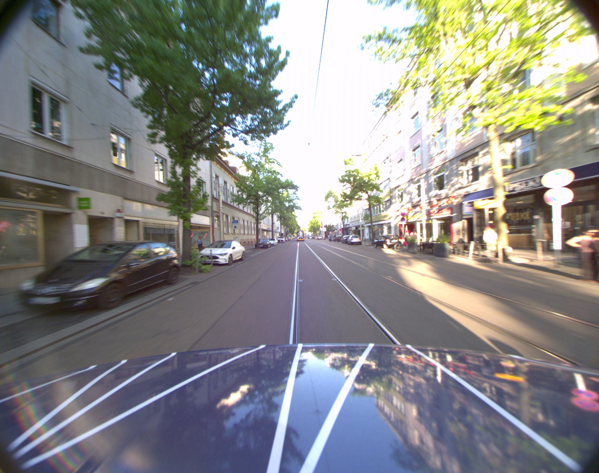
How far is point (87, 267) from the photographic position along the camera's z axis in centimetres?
536

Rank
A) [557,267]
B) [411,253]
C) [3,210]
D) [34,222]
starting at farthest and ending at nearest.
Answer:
[411,253] > [557,267] > [34,222] > [3,210]

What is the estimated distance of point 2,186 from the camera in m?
8.02

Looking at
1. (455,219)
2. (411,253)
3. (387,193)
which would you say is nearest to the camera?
(411,253)

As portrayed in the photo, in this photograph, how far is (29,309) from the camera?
4.35 metres

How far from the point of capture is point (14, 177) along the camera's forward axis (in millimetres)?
7085

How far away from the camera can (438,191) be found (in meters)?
20.9

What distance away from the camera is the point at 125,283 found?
18.1ft

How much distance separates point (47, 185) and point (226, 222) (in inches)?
807

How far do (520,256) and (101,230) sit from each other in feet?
72.5

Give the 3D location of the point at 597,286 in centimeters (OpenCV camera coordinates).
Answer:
(822, 133, 582)

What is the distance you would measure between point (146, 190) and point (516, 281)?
18.4 m

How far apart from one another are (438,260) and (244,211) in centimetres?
3102

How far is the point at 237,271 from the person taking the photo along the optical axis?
10757 millimetres

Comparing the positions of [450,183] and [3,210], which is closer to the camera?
[3,210]

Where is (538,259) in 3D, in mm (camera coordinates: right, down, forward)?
(10705, 925, 9482)

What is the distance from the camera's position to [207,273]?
9926 mm

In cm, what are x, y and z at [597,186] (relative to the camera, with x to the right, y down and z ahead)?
(1349, -236, 956)

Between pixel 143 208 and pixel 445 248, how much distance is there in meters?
18.3

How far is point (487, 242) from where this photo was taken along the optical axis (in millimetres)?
13330

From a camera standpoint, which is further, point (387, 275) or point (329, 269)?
point (329, 269)

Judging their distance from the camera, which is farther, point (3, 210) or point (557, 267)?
point (557, 267)

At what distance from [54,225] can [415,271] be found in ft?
50.1
